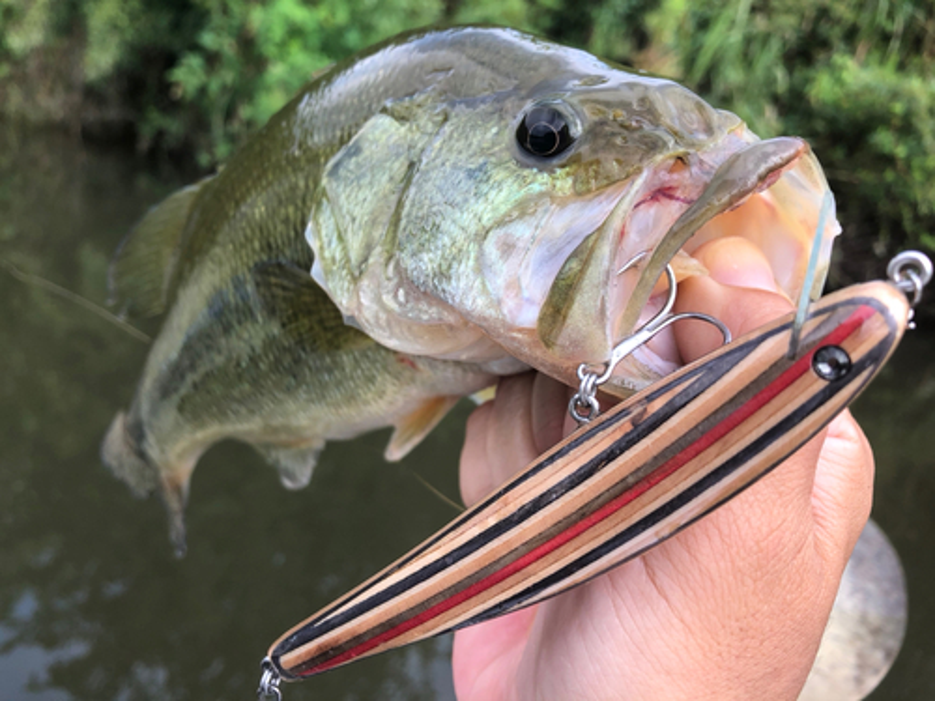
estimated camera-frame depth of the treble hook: 15.6 centimeters
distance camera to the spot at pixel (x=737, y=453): 12.8 centimeters
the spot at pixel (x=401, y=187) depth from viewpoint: 20.6 centimeters
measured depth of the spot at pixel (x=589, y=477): 13.8 centimeters
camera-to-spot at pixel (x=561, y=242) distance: 16.6 centimeters
